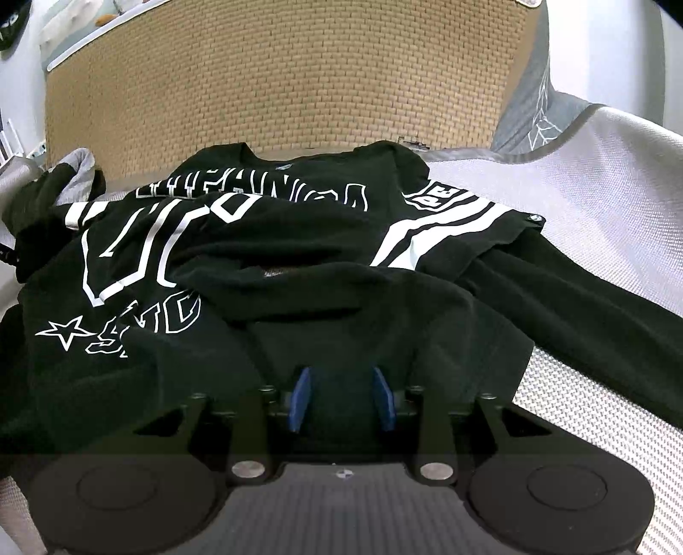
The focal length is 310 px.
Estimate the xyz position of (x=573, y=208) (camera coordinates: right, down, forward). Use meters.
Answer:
(0.274, -0.098, 0.284)

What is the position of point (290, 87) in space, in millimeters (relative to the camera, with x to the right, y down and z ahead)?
(-75, -328, 426)

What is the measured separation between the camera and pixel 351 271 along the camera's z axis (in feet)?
0.529

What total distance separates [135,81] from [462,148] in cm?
61.6

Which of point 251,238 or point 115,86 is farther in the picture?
point 115,86

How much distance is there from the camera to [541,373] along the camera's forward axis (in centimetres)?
12.9

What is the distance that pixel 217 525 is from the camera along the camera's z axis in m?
0.037

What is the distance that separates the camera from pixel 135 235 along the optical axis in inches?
8.77

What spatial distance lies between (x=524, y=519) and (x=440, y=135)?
489 mm

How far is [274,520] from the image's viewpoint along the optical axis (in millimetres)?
40

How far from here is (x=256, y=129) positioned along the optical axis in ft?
1.540

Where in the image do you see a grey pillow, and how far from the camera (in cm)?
(538, 115), 36.6 cm

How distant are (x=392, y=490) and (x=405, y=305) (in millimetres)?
114

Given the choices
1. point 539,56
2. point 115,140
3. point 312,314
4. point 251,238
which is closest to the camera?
point 312,314

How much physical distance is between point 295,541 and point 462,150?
1.596 ft

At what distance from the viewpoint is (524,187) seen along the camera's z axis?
1.089 feet

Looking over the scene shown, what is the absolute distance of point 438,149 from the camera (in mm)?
428

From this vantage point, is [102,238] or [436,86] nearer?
[102,238]
